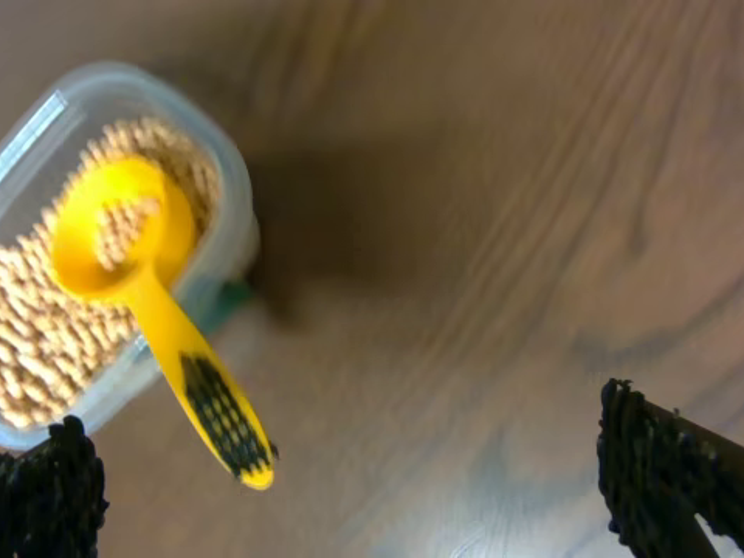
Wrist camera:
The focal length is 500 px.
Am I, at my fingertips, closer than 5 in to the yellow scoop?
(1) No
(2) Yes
(1)

